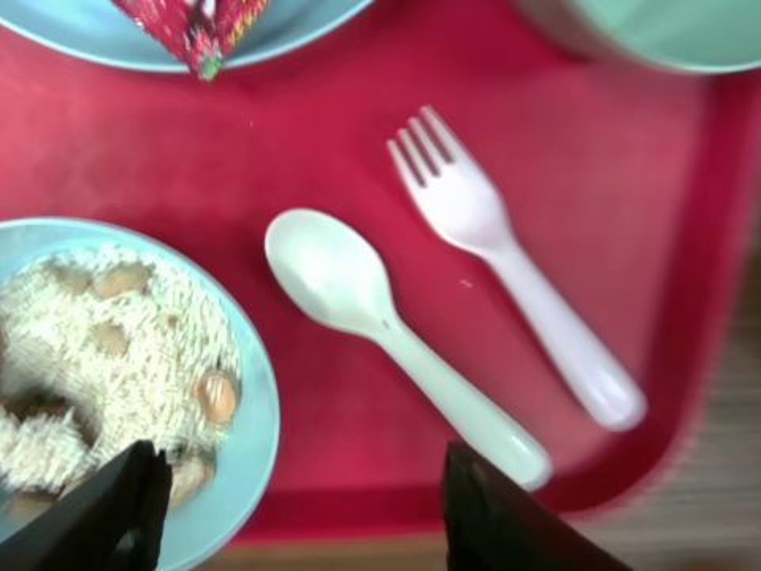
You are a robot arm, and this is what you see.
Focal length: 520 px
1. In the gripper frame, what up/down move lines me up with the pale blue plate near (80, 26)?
up: 7.5 cm
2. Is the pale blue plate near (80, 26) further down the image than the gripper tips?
no
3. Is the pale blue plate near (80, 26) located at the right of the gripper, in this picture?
no
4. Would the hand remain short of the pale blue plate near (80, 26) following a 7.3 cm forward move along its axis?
yes
